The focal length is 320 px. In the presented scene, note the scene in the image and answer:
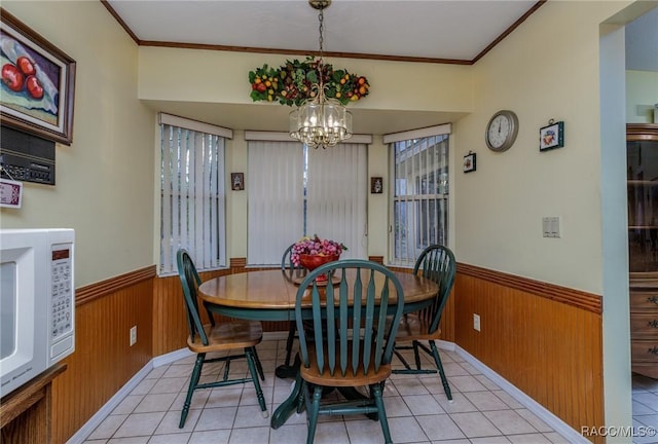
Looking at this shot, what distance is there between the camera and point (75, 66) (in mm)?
1582

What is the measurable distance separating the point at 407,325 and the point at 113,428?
184cm

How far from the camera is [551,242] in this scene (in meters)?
1.82

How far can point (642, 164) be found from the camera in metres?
2.03

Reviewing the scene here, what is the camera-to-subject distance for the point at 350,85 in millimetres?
2414

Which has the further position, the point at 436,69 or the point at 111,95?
the point at 436,69

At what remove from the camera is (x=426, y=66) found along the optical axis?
2.62 m

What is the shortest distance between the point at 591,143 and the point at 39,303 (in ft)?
7.42

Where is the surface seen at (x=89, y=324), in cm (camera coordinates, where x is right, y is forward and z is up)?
(-132, 175, -56)

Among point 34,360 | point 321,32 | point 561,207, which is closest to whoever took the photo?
point 34,360

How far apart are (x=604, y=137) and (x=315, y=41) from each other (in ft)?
6.27

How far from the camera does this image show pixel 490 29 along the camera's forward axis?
221cm

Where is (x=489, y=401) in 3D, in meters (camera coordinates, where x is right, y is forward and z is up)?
(1.03, 2.03, -1.15)

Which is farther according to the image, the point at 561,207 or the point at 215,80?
the point at 215,80

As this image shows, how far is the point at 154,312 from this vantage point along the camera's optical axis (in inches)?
101

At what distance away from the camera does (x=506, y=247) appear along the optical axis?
2.20 meters

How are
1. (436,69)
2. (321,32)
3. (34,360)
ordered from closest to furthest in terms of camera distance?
(34,360) < (321,32) < (436,69)

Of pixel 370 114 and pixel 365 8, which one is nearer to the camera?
pixel 365 8

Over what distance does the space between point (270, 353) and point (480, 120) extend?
2646 mm

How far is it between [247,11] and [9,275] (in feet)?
6.47

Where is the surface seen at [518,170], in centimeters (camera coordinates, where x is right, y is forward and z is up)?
(126, 211, 35)

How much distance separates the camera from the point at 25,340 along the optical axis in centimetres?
73

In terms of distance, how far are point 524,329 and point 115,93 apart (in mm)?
3027
